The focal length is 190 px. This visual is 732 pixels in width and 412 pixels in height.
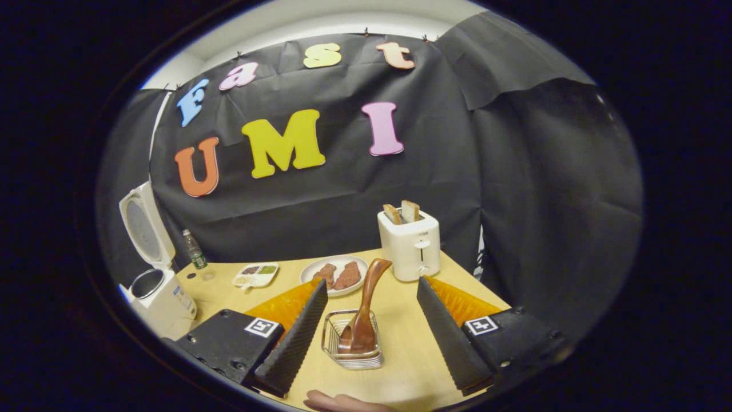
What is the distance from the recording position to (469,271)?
945mm

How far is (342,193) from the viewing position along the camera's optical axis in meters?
0.828

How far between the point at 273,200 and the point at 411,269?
2.191 feet

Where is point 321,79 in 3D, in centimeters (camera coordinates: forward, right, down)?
(64.3, -22.0, -71.5)

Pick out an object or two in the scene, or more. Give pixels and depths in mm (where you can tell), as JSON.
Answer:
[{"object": "cooker", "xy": [163, 297]}, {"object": "small divided dish", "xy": [255, 274], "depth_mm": 514}, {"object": "water bottle", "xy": [195, 252]}, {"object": "wooden table", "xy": [400, 354]}, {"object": "white toaster", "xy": [410, 242], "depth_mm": 390}]

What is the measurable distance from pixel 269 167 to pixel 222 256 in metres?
0.587

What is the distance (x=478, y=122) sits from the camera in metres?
0.699

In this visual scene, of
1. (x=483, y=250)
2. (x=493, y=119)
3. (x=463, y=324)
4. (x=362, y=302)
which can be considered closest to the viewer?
(x=463, y=324)

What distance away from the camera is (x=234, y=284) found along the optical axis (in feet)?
1.445

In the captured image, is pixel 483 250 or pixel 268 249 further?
pixel 483 250

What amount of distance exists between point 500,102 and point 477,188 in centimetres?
52.6

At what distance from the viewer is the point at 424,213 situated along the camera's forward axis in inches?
19.17

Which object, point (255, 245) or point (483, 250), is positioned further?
point (483, 250)

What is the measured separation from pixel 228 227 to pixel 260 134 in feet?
1.725

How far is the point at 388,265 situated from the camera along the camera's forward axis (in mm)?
261

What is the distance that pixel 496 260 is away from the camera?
758mm

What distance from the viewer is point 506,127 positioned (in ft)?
1.797

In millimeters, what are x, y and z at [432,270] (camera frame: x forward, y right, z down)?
(413, 161, 171)
